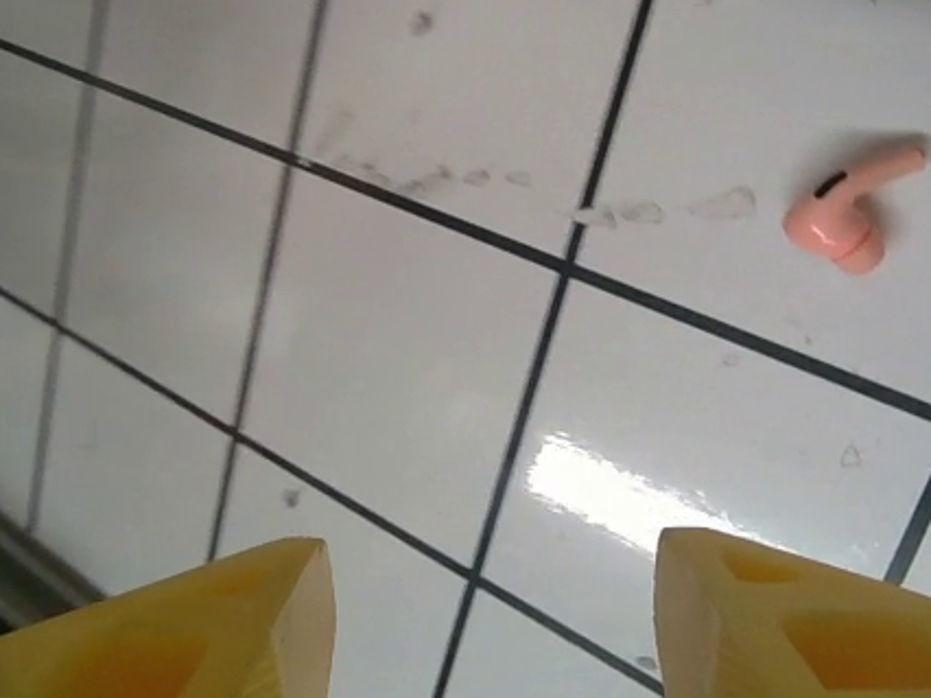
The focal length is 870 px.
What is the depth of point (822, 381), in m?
0.204
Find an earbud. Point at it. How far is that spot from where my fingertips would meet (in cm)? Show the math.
Where the fingertips would meet: pixel (490, 579), depth ≈ 9.3 cm
Earbud: pixel (825, 224), depth ≈ 19.3 cm
Ahead = object depth - fingertip depth = 19.3 - 9.3 = 10.0 cm
Right of the fingertips ≈ 7.7 cm
Down from the fingertips ≈ -4.3 cm
Straight-line distance = √(ahead² + right² + down²) = √(10.0² + 7.7² + (-4.3)²) = 13.3 cm
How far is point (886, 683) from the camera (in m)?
0.068
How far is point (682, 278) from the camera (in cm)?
21.7
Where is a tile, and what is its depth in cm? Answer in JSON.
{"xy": [809, 38], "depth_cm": 19.6}
